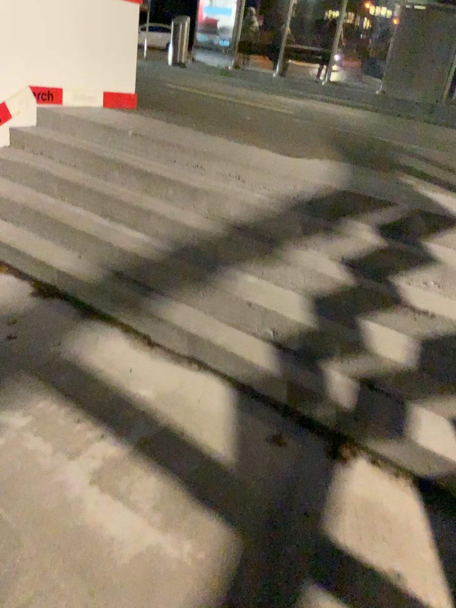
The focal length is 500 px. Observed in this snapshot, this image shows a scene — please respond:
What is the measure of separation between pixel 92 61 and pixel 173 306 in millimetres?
3182

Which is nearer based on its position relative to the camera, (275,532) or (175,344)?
(275,532)

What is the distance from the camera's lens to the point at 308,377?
2.33 meters

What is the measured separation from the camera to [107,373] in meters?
2.42

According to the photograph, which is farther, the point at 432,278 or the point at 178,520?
the point at 432,278

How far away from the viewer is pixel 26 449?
75.5 inches

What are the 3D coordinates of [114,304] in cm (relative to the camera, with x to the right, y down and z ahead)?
(-64, 4, 285)

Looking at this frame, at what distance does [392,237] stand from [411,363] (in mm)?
830

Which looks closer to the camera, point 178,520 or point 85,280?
point 178,520

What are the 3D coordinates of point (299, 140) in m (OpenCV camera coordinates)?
(0.70, -1.53, 4.88)

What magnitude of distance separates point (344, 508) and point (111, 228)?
7.33ft

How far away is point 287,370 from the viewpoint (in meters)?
2.39

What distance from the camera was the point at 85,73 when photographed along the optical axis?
470 cm

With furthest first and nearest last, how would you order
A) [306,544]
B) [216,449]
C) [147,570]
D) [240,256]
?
[240,256]
[216,449]
[306,544]
[147,570]

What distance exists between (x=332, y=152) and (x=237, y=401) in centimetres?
311

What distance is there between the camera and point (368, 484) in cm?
201

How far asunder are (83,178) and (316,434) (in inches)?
99.4

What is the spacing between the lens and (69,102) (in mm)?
4609

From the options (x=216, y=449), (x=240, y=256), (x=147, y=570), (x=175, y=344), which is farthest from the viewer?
(x=240, y=256)

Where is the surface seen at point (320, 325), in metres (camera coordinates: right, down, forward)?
(0.47, 0.14, 2.52)

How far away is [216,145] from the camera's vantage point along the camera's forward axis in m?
3.79

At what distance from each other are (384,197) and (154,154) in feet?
5.68

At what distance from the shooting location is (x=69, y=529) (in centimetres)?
162
